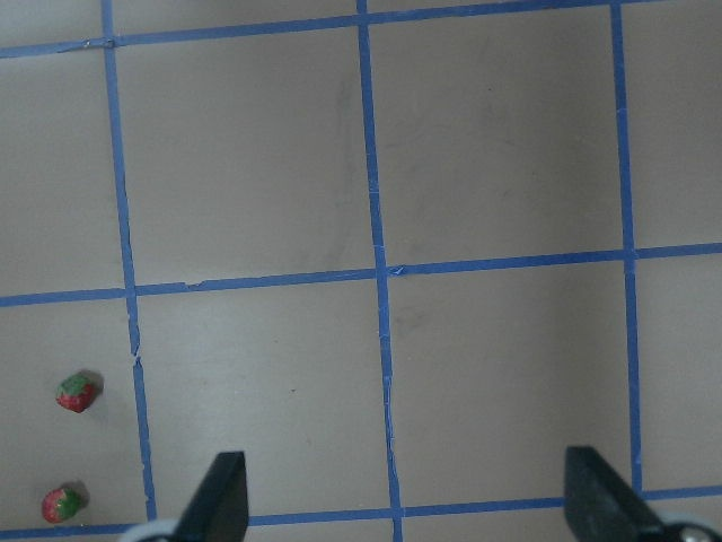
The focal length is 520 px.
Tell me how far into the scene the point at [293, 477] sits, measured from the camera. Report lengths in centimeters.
51.3 cm.
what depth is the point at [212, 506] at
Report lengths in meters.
0.116 m.
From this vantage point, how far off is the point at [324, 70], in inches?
19.5 in.
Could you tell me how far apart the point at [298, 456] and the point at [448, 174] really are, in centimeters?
30.9 cm.
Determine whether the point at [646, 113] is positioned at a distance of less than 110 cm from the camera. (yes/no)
Yes.
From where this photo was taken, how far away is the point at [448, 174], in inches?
19.6 in.
